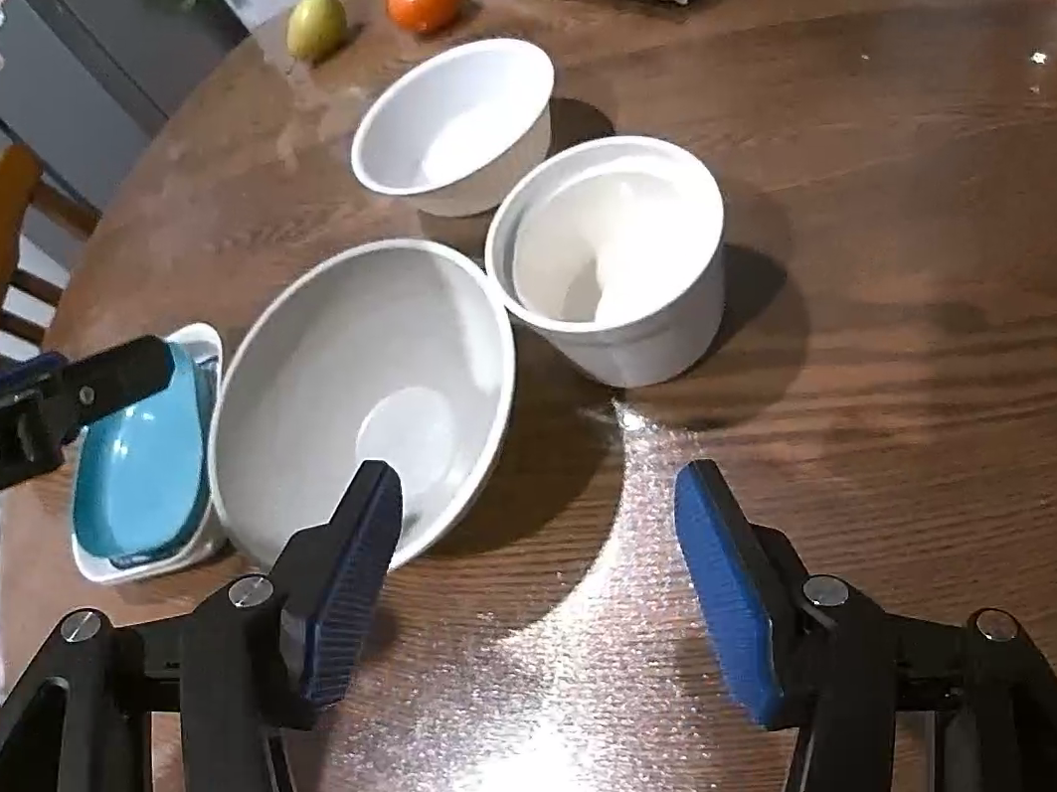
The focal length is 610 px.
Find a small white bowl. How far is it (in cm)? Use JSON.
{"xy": [604, 250], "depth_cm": 24.7}
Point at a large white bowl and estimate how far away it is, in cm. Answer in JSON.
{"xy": [388, 354], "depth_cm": 26.5}
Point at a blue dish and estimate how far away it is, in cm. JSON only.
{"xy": [139, 493], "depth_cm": 29.2}
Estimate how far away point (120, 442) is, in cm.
31.5
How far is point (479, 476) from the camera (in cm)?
17.7
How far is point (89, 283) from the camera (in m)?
0.483
